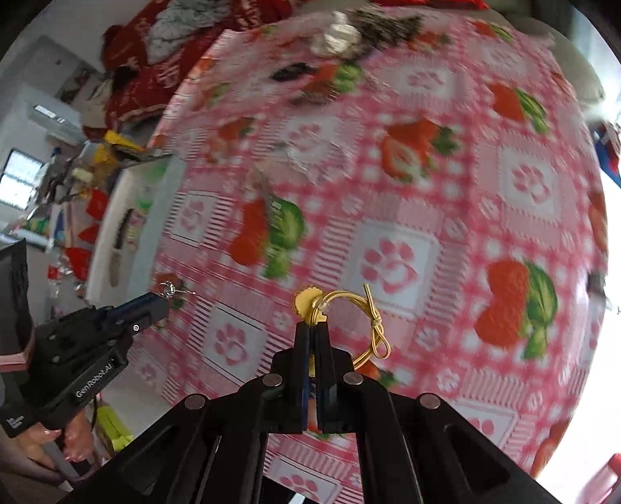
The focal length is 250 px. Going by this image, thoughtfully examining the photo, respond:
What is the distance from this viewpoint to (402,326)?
0.603 ft

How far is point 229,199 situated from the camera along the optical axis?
28.6 centimetres

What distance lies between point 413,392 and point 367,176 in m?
0.197

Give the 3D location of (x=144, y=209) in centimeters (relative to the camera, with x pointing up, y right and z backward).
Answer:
(7.6, -27.9, -34.9)

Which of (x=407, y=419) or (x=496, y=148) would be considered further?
(x=496, y=148)

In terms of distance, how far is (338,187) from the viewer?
236mm

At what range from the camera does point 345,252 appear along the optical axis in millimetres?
217

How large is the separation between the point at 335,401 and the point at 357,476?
0.597 ft

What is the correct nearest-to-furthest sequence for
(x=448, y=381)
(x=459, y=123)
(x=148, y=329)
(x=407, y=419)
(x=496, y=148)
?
(x=407, y=419), (x=448, y=381), (x=496, y=148), (x=459, y=123), (x=148, y=329)

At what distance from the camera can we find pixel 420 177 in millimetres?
208

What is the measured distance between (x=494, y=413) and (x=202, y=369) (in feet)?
0.990

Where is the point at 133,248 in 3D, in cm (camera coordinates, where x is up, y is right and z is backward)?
(1.1, -29.3, -33.9)

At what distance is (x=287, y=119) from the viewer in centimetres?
28.9

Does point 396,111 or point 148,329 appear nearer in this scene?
point 396,111

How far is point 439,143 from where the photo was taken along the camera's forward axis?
0.209 m

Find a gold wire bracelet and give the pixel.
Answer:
[356, 315]

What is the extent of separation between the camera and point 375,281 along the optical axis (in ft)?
0.658

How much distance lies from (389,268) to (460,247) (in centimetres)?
6.5
